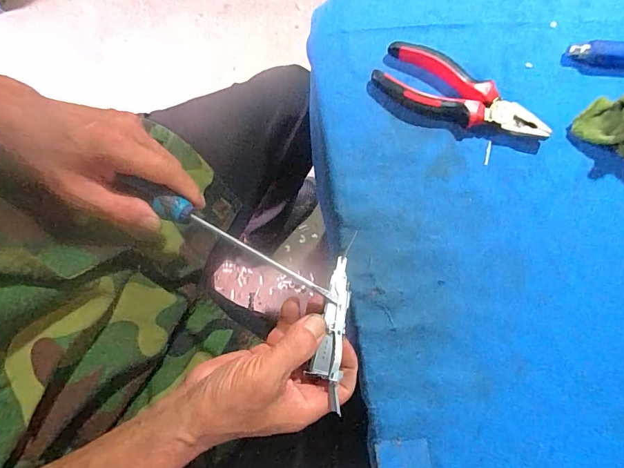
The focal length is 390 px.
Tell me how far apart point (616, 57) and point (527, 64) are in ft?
0.258

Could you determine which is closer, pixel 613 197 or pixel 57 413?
pixel 57 413

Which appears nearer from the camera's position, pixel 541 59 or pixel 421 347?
pixel 421 347

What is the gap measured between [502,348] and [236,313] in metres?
0.305

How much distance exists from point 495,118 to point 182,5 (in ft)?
3.471

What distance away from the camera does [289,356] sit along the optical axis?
28.3 centimetres

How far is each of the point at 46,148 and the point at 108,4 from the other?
1.063m

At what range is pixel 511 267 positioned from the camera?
331mm

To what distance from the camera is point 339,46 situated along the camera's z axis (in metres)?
0.368

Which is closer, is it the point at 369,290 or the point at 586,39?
the point at 369,290

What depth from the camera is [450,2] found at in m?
0.374

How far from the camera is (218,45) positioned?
1.069m

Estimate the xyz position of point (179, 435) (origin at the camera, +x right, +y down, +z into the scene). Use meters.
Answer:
(-0.091, 0.139, 0.270)

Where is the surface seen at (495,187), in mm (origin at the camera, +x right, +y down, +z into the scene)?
(165, -42, 345)

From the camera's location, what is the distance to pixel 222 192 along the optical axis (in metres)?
0.524

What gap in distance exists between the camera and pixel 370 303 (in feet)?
1.066

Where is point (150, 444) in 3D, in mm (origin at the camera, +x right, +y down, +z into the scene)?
(-112, 146, 272)

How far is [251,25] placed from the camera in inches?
42.31

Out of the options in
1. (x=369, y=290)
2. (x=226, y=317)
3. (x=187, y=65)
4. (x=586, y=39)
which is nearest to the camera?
(x=369, y=290)

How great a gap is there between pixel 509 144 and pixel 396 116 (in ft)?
0.347

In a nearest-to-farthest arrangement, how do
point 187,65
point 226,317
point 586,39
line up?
1. point 586,39
2. point 226,317
3. point 187,65

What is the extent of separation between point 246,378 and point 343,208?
160 millimetres

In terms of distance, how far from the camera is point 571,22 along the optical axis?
0.370 metres
